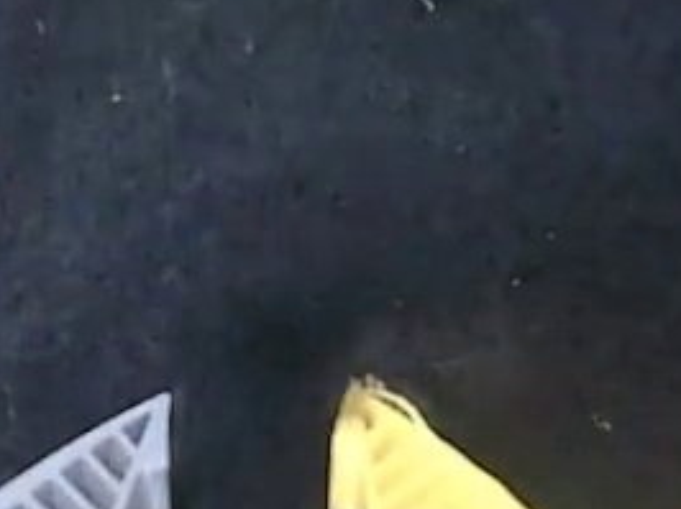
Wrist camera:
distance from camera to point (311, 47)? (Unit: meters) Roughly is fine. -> 0.14 m
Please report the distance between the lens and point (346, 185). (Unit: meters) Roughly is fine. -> 0.14 m
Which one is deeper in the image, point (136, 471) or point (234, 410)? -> Point (234, 410)
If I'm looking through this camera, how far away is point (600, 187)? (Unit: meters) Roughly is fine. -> 0.14 m
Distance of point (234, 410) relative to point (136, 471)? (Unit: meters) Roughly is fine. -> 0.03 m
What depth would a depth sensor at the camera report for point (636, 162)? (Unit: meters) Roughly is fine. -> 0.14 m
